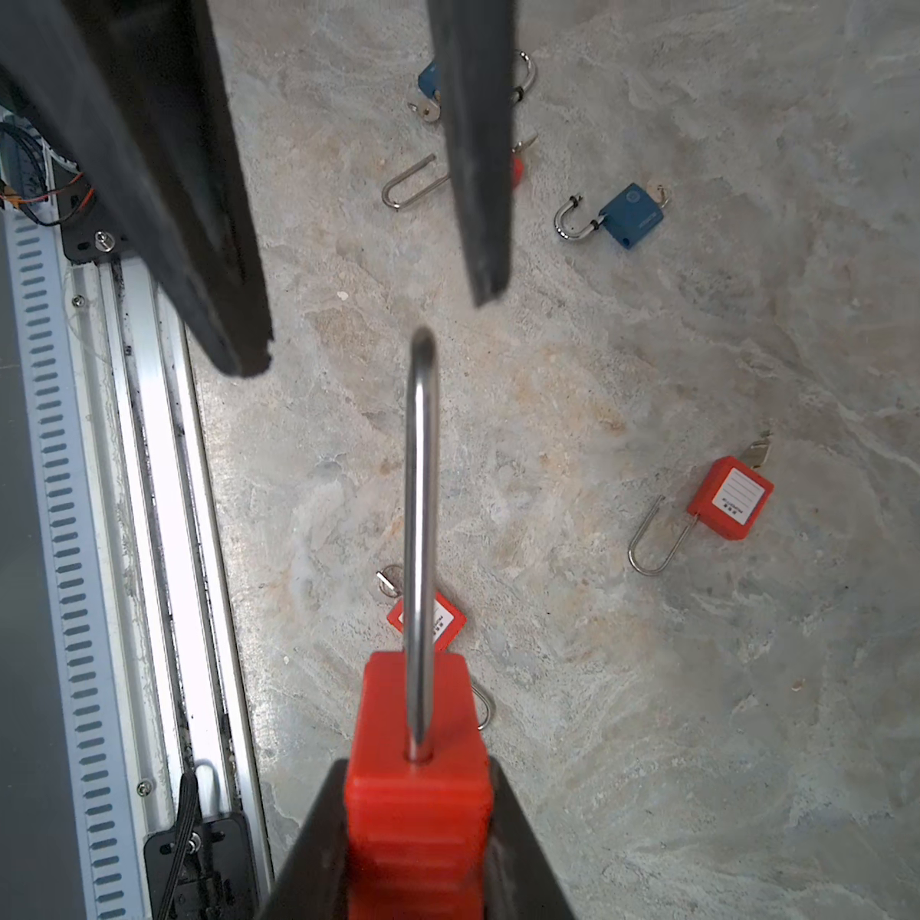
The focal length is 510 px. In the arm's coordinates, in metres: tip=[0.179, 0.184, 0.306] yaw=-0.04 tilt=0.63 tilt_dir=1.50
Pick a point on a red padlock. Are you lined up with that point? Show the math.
Red padlock: at (413, 796)
Spot straight below the gripper: (395, 792)
Offset right in the picture: about 0.002 m
Offset up in the picture: about 0.008 m
Picture right, in the arm's axes = (cos(yaw), sin(yaw)) = (cos(-0.04), sin(-0.04)) = (0.999, -0.040)
Picture up, in the arm's axes = (-sin(yaw), cos(yaw)) = (0.040, 0.999)
Move = offset right * picture right + offset up * picture up = 0.002 * (0.999, -0.040) + 0.008 * (0.040, 0.999) = (0.002, 0.008) m
Target = tip + move = (0.179, 0.184) + (0.002, 0.008) = (0.181, 0.192) m
Distance to move = sqrt(0.002^2 + 0.008^2) = 0.008 m
Lined up (within 0.02 m)? 0.008 < 0.02, so yes
